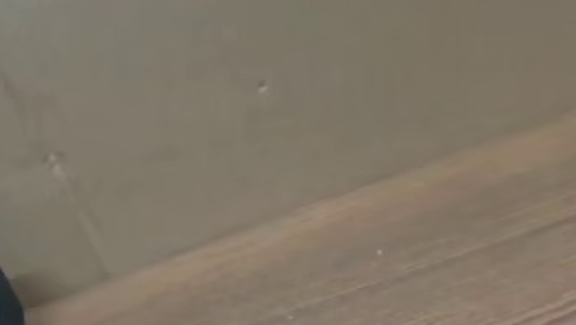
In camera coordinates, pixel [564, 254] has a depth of 0.450 m.
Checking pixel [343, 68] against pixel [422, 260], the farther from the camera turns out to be pixel [343, 68].
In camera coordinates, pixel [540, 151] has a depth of 0.596 m.
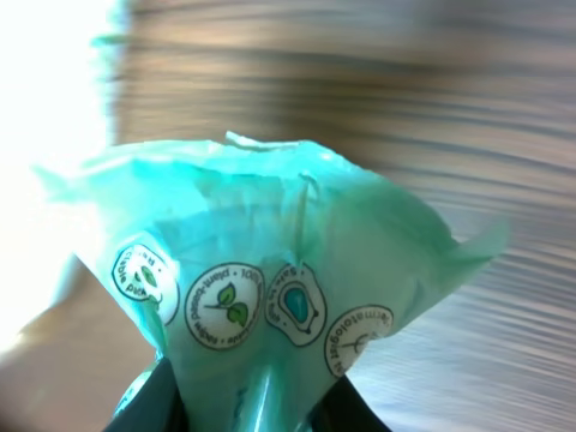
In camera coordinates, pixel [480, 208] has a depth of 0.136 m.
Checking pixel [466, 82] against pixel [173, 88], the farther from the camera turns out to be pixel [173, 88].
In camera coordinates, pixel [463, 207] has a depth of 0.138 m.
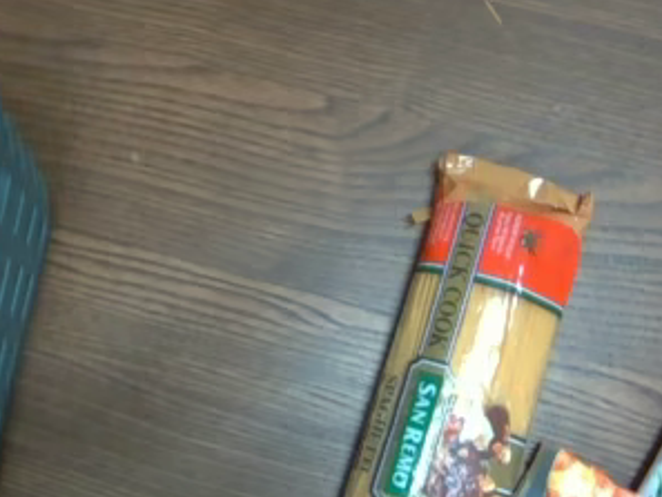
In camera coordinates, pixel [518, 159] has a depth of 0.448 m.
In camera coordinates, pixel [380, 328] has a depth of 0.420 m.
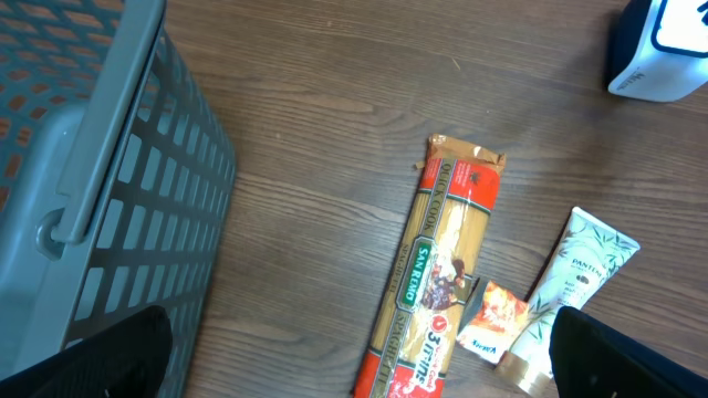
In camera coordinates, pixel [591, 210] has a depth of 0.423 m.
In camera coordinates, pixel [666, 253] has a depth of 0.415 m.
